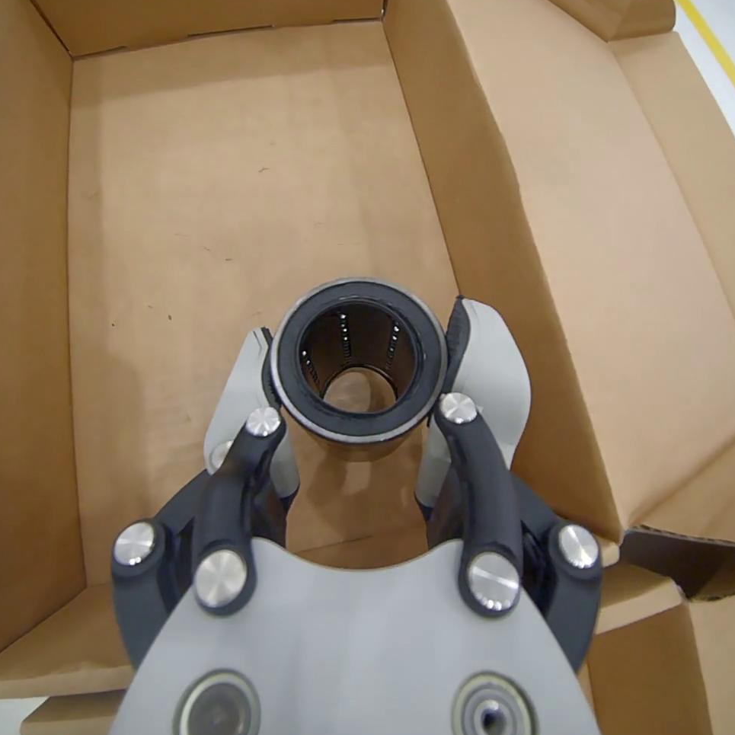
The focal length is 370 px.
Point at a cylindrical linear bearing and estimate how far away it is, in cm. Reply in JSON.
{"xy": [356, 422], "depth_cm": 10.3}
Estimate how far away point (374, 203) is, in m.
0.208
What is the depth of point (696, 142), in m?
0.258
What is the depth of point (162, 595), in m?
0.062
